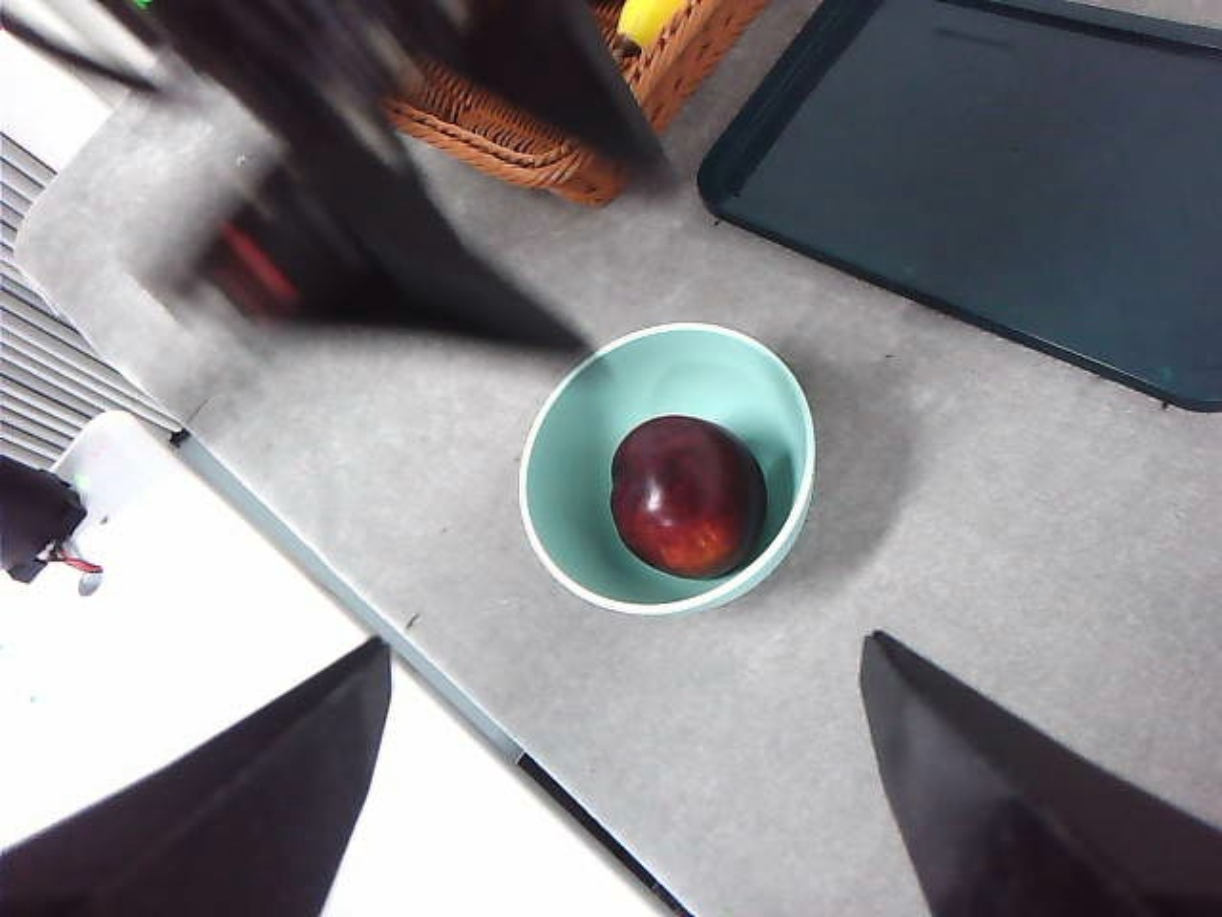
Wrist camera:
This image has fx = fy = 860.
What width must the gripper clear to close on the plum, in centimeters? A rough figure will do.
roughly 6 cm
From the camera, how far is the plum, in centimeters? A rough figure will do.
roughly 32 cm
